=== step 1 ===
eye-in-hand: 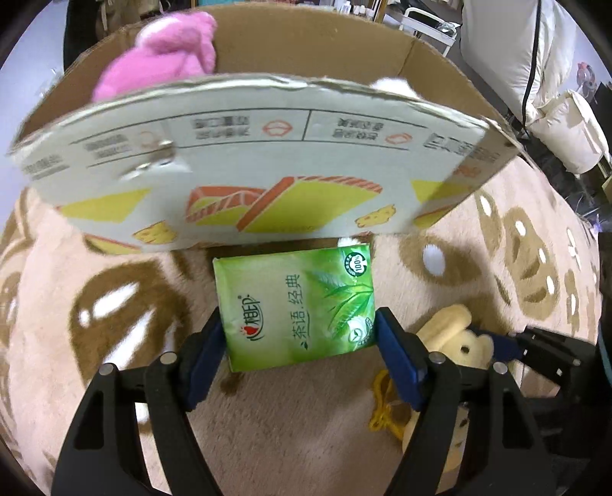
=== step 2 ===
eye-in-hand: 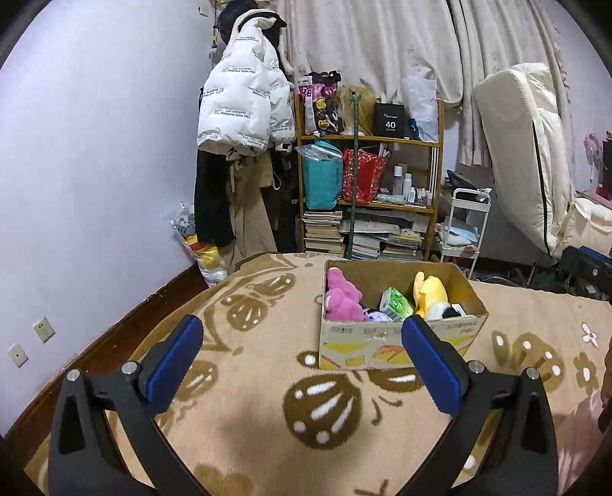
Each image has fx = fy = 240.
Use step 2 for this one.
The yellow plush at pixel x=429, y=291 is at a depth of 34.5 centimeters.
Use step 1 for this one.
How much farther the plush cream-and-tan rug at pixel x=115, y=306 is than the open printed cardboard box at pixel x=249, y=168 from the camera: 3.9 centimeters.
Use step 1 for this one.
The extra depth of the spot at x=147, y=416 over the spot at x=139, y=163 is 3.6 centimeters.
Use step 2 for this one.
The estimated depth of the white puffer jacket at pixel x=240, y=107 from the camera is 73.3 centimeters.
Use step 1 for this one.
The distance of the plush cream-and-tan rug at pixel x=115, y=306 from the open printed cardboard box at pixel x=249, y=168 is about 13.0 centimeters.
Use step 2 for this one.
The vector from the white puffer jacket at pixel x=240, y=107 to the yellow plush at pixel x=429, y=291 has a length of 83.4 centimeters.
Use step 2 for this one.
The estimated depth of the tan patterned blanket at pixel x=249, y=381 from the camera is 30.6 centimeters.
